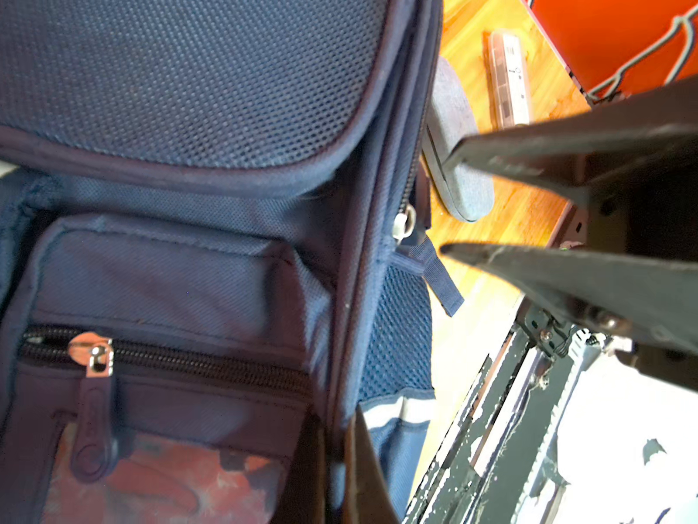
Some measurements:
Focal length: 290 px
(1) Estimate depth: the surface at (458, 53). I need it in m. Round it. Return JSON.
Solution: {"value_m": 0.35}
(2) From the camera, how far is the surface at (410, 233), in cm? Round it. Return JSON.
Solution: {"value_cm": 10}
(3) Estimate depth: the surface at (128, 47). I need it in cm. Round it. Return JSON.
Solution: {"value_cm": 8}
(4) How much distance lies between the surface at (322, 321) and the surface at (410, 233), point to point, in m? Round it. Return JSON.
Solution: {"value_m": 0.04}
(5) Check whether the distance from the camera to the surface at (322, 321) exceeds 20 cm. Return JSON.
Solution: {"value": false}
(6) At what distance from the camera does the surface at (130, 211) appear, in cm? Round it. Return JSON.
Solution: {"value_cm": 9}
